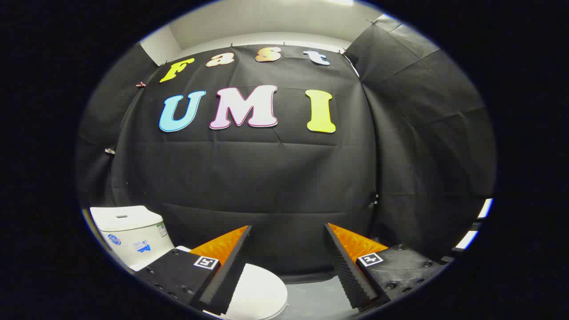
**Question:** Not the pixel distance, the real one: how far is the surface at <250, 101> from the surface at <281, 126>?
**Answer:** 248 millimetres

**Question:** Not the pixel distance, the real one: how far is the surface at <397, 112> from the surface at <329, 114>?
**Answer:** 401 millimetres

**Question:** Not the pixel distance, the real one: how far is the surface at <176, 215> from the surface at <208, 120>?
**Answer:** 612 millimetres

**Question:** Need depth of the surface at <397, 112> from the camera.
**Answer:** 567 millimetres

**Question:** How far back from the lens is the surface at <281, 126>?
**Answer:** 711 millimetres

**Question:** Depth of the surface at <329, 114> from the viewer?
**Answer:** 754 millimetres

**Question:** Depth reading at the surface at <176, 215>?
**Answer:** 558 millimetres

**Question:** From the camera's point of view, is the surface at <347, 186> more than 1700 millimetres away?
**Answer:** no

